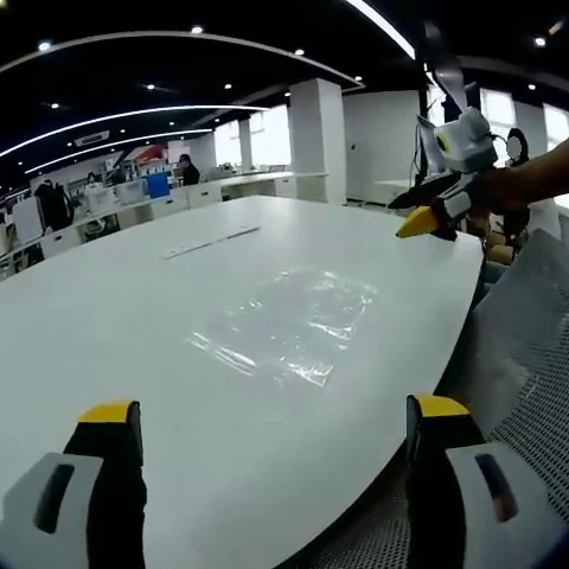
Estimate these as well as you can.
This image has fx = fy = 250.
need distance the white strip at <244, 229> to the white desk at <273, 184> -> 295.7 centimetres.
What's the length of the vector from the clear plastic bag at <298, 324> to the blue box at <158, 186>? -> 286.7 centimetres.
